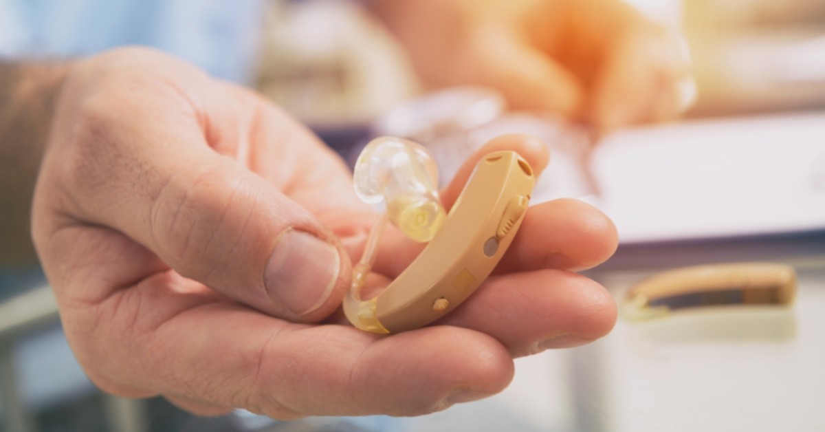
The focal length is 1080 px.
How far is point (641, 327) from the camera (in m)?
0.252
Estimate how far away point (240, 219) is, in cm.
19.8
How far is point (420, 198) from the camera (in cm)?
21.8
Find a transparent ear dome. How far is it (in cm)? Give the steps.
Location: (401, 185)
Endpoints: (370, 141), (434, 234)
Size in pixels = sqrt((434 - 370)^2 + (234 - 141)^2) = 113 px
True size ≈ 2.3 cm
Distance from the camera = focal length * true size / size in pixels = 1080 * 2.3 / 113 = 22.0 cm
